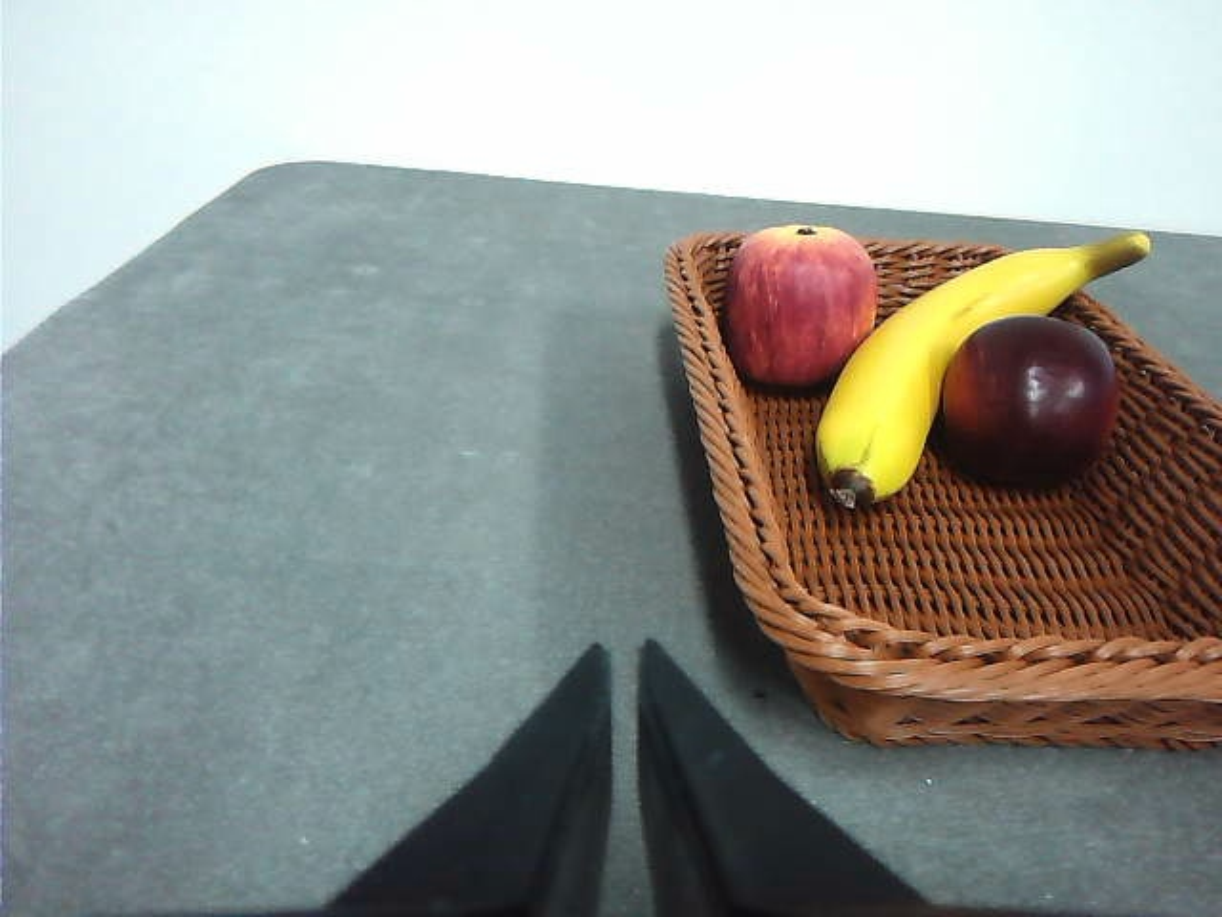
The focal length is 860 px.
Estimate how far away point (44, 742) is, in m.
0.233
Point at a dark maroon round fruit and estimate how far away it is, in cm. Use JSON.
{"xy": [1032, 396], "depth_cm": 32.5}
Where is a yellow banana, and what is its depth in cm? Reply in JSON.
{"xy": [936, 352], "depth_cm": 36.2}
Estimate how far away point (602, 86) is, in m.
0.661
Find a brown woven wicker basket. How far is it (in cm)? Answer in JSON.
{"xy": [993, 652], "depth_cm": 20.6}
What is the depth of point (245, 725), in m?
0.243
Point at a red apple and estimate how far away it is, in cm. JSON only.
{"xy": [800, 304], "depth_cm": 37.2}
